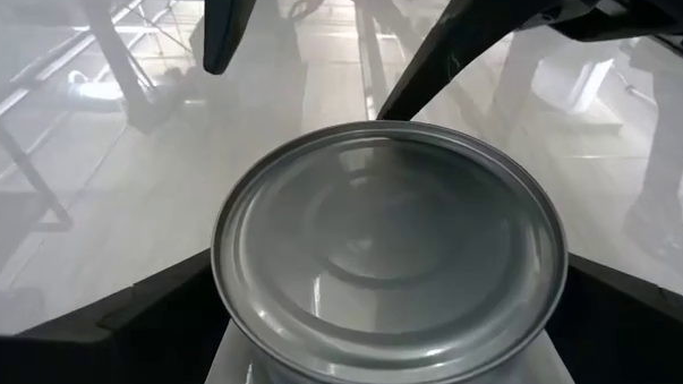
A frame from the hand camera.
The 3D distance between the silver-topped tin near (389, 250) and the point at (145, 105) comes to 17.9cm.
The actual distance between the point at (97, 321) and the point at (451, 143) is close to 8.7cm.
The distance separating the point at (406, 92) and the point at (59, 151) is roughly 16.4cm.
The point at (150, 255) lies at roughly 13.3cm from the camera.
From the point at (150, 255) to the point at (377, 323) it is 9.7cm.
As for the silver-topped tin near (389, 250) and the point at (59, 151), the farther away is the point at (59, 151).
